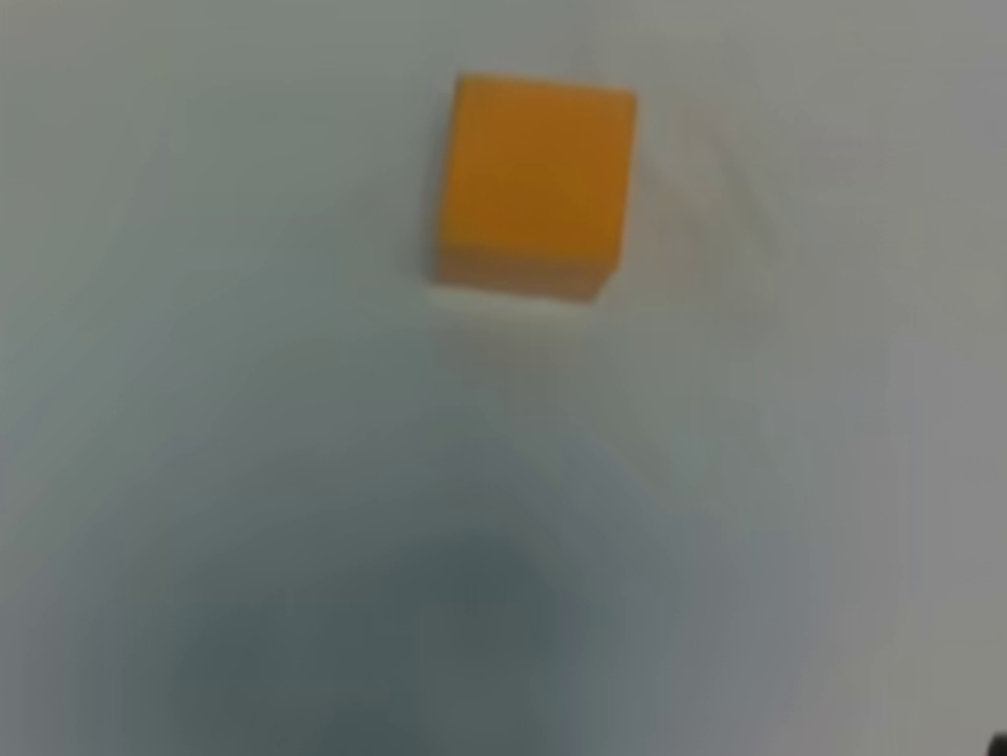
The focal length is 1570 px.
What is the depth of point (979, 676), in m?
0.358
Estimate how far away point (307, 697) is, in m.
0.367
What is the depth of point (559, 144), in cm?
34.2
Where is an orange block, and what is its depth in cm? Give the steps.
Position in the image: (541, 149)
Edge pixels: (522, 291), (548, 85)
Span in the image = sqrt((548 - 522)**2 + (291 - 85)**2) = 208 px
True span ~ 4.8 cm
Depth = focal length * true span / span in the image = 1570 * 4.8 / 208 = 36.2 cm
